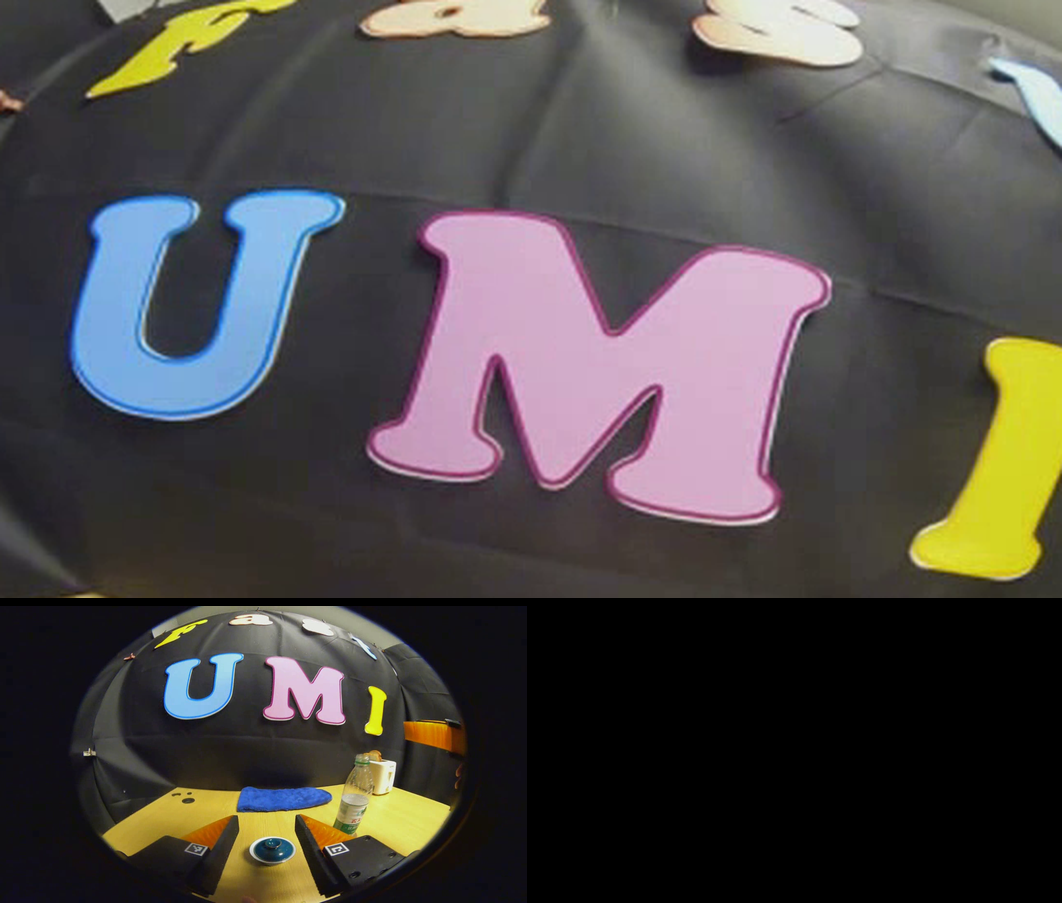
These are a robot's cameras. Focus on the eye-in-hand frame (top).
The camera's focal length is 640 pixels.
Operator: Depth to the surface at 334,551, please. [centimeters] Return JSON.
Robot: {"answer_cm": 64.5}
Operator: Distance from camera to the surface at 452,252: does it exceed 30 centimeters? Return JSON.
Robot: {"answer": true}
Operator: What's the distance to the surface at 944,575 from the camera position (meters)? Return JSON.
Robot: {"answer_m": 0.571}
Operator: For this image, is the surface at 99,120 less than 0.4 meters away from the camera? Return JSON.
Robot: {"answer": false}
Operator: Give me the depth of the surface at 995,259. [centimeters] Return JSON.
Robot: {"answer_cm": 64.5}
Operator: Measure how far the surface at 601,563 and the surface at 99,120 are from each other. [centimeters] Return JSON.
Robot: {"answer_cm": 96.1}
